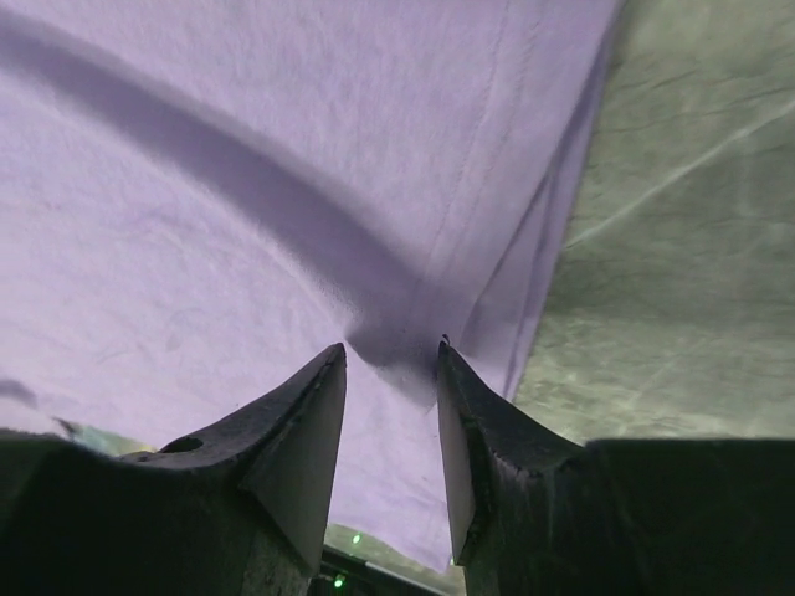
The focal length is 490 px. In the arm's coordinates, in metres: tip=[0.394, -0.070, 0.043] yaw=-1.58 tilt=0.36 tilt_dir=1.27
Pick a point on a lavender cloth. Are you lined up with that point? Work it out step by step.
Lavender cloth: pixel (246, 185)
Going straight down, the gripper lands at: (419, 296)
Error right in the picture ~ -0.061 m
Error up in the picture ~ 0.031 m
Picture right, in the arm's axes = (cos(yaw), sin(yaw)) = (cos(-1.58), sin(-1.58)) = (-0.009, -1.000)
Picture up, in the arm's axes = (-sin(yaw), cos(yaw)) = (1.000, -0.009)
Move = error right * picture right + error up * picture up = -0.061 * (-0.009, -1.000) + 0.031 * (1.000, -0.009) = (0.032, 0.061) m
Target = tip + move = (0.394, -0.070) + (0.032, 0.061) = (0.426, -0.009) m
Distance to move = sqrt(0.032**2 + 0.061**2) = 0.069 m
Lined up (within 0.02 m)? 0.069 >= 0.02, so no
